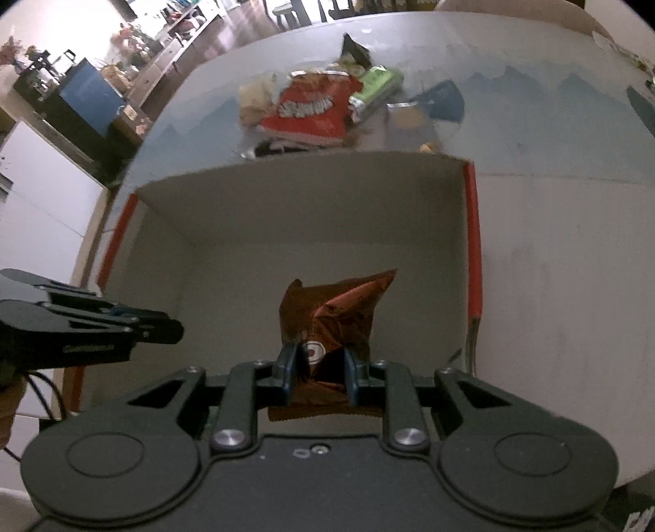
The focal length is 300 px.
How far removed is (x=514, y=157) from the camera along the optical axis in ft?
0.863

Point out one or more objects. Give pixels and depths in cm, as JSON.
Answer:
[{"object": "red bag", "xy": [310, 109], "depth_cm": 30.3}]

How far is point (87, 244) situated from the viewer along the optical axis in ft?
5.398

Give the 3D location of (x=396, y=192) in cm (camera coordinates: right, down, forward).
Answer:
(5.3, -6.1, 20.4)

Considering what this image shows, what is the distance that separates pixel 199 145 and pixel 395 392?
0.459 meters

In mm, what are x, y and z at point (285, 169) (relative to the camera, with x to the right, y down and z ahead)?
(-25, -78, 208)

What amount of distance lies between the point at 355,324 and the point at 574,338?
0.680 feet

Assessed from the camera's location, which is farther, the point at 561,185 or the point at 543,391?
the point at 561,185

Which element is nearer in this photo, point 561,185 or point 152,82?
point 561,185

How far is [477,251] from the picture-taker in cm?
13.6

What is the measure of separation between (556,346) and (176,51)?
3663 millimetres

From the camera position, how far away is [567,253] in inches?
8.45

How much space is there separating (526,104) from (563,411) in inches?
14.18

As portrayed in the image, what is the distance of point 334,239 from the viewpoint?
27.6 cm

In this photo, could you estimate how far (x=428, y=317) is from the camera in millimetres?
232

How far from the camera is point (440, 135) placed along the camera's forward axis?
0.976 feet

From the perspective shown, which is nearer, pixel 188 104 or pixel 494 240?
pixel 494 240

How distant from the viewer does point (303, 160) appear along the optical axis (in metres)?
0.197
